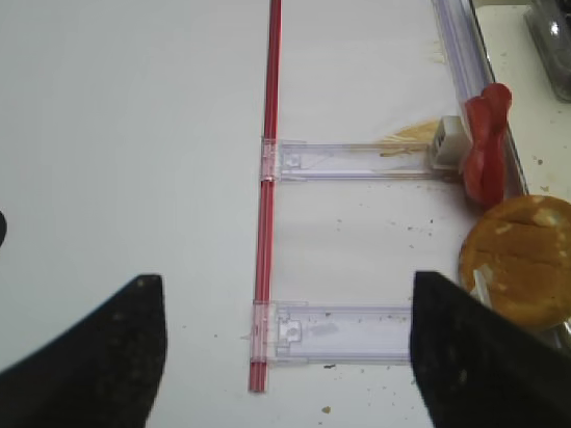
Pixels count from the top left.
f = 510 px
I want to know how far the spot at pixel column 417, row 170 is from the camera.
Around 39.9 cm.
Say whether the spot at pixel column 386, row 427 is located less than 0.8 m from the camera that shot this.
Yes.
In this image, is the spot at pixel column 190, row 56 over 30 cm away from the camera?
Yes.
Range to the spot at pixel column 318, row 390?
31.8 cm or so.
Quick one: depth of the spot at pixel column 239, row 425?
The camera is 30.9 cm from the spot at pixel column 239, row 425.
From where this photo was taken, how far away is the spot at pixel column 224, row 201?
About 39.1 cm.
